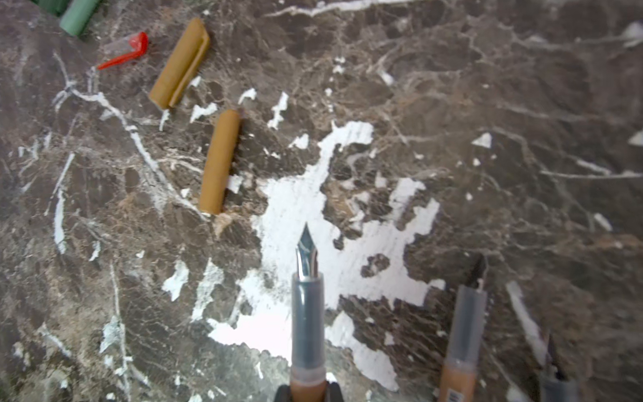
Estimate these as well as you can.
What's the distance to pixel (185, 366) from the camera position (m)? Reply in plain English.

From where the picture was taken, pixel (185, 366) is about 0.160 m away.

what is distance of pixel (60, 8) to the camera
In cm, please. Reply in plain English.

In this image, the depth of pixel (60, 8) is roughly 24.6 cm.

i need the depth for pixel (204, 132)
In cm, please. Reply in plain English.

The range from the camera to pixel (204, 132) is 18.0 cm.

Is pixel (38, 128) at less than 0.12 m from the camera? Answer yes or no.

No.

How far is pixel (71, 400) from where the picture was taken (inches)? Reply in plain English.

Pixel (71, 400) sits 7.3 in from the camera.

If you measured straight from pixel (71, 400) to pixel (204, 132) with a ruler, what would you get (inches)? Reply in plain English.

Measured in 3D, the distance from pixel (71, 400) to pixel (204, 132) is 8.1 in.

